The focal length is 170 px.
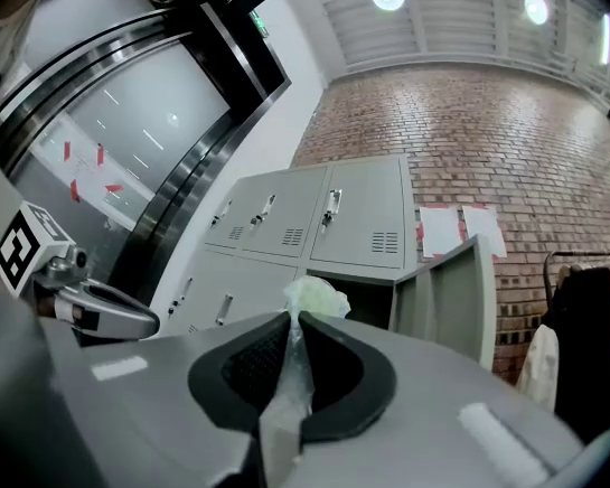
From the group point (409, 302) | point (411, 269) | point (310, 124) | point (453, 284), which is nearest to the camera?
point (453, 284)

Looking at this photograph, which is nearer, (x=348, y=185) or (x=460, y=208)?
(x=348, y=185)

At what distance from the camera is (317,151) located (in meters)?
1.436

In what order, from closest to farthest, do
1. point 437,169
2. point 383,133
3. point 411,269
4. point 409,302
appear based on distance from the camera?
point 409,302 < point 411,269 < point 437,169 < point 383,133

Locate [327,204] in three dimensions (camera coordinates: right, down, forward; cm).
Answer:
(7.8, -13.8, 57.2)

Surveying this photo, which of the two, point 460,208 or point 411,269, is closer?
point 411,269

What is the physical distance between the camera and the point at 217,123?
96.3 centimetres

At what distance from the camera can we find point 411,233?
16.21 inches

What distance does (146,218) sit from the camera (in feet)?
2.200

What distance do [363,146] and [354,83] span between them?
198.7 centimetres

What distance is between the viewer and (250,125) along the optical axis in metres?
0.990

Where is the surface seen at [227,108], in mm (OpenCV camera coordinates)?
(-611, -1061, 1018)

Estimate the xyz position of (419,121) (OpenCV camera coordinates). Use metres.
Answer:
(1.035, -1.080, 1.122)

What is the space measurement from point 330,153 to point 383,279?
4.243 feet

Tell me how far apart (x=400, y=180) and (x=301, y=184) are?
1.248ft

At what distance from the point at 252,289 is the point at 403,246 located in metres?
0.466

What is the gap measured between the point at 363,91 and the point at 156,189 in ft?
8.788

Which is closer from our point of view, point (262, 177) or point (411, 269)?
point (411, 269)

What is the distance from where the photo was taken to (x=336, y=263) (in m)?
0.464

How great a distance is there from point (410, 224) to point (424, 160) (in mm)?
916

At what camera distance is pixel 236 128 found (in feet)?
3.107

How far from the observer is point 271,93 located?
3.805 feet

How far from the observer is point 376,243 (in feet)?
1.448
